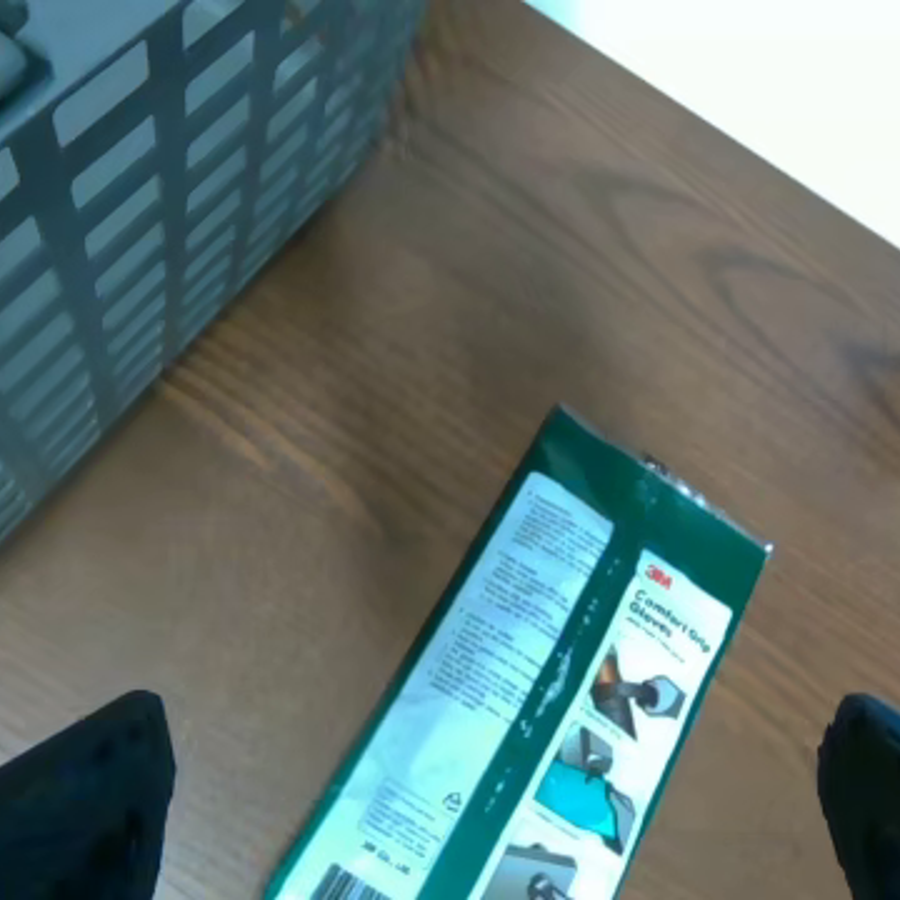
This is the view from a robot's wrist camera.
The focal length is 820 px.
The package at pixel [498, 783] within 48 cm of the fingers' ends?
Yep
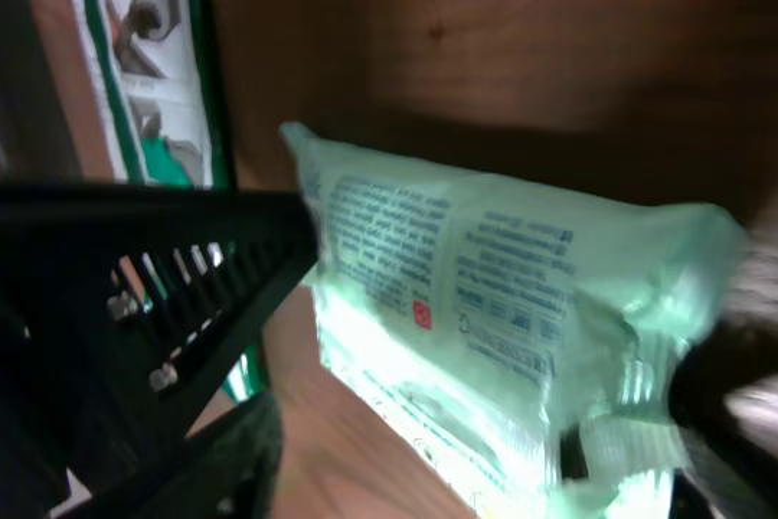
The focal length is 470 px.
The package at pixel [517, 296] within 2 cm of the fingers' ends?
Nope
